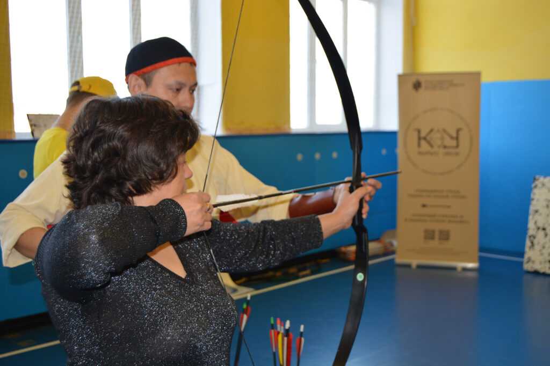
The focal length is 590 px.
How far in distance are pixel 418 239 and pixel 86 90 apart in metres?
2.84

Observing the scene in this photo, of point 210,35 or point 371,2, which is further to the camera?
point 371,2

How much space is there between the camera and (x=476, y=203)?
13.9 feet

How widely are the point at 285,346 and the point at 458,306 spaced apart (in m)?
2.02

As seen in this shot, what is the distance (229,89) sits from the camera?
415 centimetres

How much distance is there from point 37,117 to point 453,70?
371cm

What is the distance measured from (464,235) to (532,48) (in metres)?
1.73

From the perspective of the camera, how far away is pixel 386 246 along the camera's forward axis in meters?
4.97

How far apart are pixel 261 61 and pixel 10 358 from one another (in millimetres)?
2611

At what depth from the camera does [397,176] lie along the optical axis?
4684 millimetres

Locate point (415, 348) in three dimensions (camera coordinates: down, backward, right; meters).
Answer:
(0.76, -2.71, 0.65)

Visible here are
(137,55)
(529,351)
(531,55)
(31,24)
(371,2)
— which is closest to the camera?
(137,55)

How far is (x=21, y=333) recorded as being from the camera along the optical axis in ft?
9.82

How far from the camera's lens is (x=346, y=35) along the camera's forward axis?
17.0 feet

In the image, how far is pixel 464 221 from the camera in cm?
425

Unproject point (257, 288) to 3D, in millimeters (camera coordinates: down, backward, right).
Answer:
(674, -3762, -111)

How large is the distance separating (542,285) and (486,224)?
4.29 feet

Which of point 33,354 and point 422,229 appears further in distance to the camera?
point 422,229

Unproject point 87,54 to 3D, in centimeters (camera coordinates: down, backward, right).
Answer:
(-75, -347, -110)

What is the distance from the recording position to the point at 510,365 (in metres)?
2.51

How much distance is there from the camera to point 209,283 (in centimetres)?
105

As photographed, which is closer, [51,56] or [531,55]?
[51,56]

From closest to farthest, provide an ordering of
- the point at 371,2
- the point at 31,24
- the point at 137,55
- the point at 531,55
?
the point at 137,55 < the point at 31,24 < the point at 531,55 < the point at 371,2
